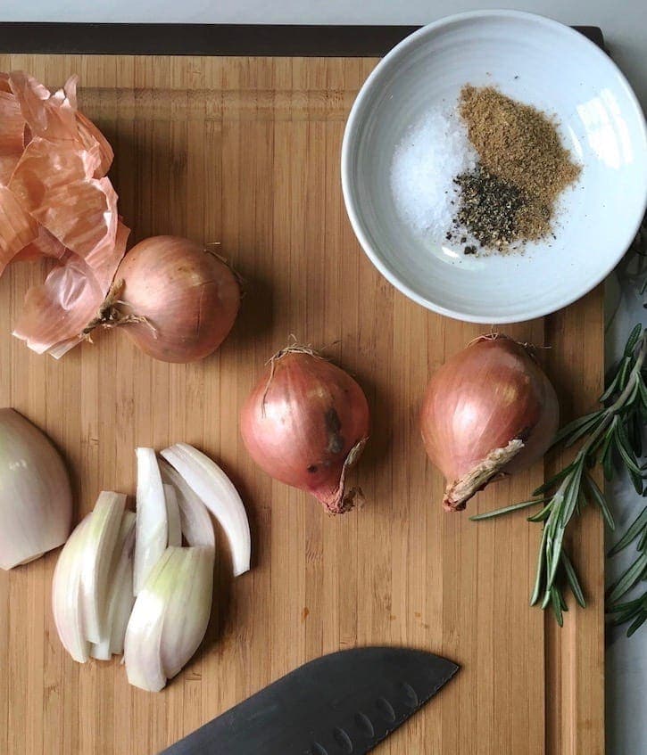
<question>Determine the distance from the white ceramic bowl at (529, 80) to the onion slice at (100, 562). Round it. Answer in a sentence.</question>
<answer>The onion slice at (100, 562) lies at a distance from the white ceramic bowl at (529, 80) of about 11 inches.</answer>
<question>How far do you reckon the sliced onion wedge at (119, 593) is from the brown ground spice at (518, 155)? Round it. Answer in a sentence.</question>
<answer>A straight line from the sliced onion wedge at (119, 593) to the brown ground spice at (518, 155) would be 10 inches long.</answer>
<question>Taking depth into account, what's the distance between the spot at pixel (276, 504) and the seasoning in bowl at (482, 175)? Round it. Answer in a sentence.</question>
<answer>A string stretched from the spot at pixel (276, 504) to the seasoning in bowl at (482, 175) would measure 6 inches.</answer>
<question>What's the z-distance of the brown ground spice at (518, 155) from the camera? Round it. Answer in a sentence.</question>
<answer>From the lens, the brown ground spice at (518, 155) is about 17 inches away.</answer>
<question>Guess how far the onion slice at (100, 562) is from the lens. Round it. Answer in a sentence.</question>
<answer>The z-distance from the camera to the onion slice at (100, 562) is 18 inches.</answer>
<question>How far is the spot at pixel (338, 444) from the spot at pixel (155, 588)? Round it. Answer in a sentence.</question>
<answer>The real-world distance between the spot at pixel (338, 444) and the spot at pixel (155, 588) is approximately 4 inches.</answer>
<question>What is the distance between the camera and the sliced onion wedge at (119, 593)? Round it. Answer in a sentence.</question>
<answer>The distance between the camera and the sliced onion wedge at (119, 593) comes out to 18 inches.</answer>
